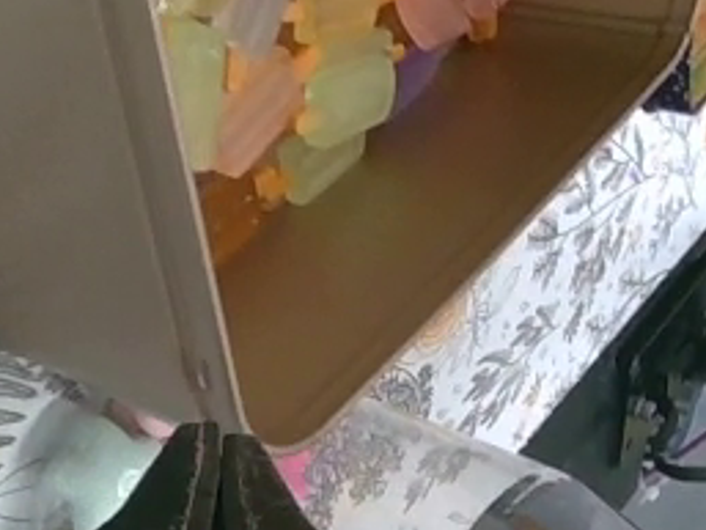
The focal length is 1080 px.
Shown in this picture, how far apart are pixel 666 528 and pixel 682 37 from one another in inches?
19.55

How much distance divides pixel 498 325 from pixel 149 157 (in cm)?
26.8

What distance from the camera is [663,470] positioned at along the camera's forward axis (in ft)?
1.99

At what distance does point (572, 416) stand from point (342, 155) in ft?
0.88

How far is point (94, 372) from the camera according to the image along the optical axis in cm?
16.4

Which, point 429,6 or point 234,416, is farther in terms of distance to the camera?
point 429,6

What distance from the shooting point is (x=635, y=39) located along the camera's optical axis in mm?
279

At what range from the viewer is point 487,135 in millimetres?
252

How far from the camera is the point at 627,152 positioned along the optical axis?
0.44m

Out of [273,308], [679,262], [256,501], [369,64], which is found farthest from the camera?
[679,262]

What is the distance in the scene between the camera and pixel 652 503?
2.105 feet

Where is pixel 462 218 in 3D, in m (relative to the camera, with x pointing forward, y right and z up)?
(0.225, 0.022, 0.009)

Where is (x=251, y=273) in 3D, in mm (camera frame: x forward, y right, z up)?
(213, -20, -2)

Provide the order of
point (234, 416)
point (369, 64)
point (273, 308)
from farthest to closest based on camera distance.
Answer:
point (369, 64) > point (273, 308) > point (234, 416)

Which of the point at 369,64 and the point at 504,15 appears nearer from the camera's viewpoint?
the point at 369,64

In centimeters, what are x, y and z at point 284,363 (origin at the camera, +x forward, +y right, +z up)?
(18.5, -1.2, -1.7)

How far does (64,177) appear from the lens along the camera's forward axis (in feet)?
0.45

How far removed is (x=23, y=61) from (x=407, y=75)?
0.15 m

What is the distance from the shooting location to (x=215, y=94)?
8.08 inches

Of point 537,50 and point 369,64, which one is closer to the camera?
point 369,64

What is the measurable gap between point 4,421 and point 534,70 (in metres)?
0.15

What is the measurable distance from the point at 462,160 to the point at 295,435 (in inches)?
3.78

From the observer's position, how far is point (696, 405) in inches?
24.46
